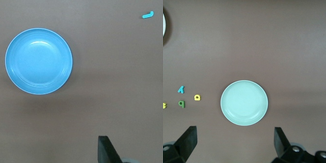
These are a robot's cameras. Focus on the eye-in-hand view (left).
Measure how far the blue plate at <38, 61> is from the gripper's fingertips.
Approximately 421 mm
